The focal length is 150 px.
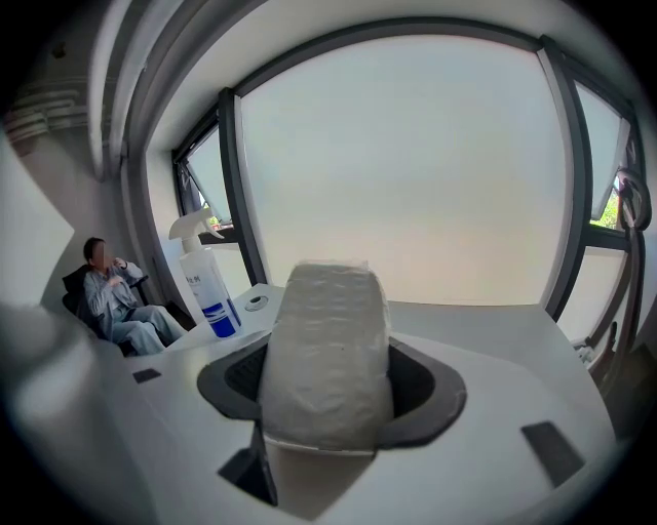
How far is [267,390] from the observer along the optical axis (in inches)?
2.43

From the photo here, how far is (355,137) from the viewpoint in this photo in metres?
0.51

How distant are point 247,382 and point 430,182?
669mm

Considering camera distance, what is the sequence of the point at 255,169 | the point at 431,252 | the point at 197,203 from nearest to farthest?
the point at 431,252 → the point at 255,169 → the point at 197,203

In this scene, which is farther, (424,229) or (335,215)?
(335,215)

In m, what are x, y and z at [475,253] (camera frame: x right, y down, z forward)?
(0.577, -0.022, 0.485)

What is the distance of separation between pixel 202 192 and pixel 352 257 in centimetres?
154.4

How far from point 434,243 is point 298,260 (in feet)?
2.15

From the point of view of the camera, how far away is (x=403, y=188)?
51.6 cm

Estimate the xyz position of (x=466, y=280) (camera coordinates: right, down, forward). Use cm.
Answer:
(57.6, 8.9, 53.2)

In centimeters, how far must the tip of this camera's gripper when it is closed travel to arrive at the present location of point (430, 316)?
25.4

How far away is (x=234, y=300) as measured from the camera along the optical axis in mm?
397

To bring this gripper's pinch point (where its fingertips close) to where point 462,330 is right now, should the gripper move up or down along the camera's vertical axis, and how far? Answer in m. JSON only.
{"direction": "down", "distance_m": 0.069}

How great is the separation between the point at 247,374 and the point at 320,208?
672 millimetres

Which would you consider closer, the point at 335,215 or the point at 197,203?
the point at 335,215

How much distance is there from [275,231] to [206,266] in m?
0.63

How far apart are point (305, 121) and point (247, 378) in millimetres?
823

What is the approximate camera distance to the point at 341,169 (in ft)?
1.89

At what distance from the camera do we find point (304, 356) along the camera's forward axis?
7.0 cm

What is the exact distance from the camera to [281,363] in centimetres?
6.8

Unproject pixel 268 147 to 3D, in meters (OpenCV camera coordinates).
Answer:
(-0.311, -0.563, 0.649)

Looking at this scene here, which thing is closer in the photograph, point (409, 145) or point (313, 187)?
point (409, 145)

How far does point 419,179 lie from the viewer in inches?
19.04

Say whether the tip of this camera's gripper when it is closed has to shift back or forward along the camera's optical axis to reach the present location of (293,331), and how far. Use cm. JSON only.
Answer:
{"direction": "back", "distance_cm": 2.8}

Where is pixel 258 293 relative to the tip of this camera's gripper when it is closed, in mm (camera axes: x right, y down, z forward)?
(-204, 47, 318)

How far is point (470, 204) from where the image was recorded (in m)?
0.44

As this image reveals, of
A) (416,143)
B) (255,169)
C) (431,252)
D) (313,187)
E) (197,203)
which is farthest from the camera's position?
(197,203)
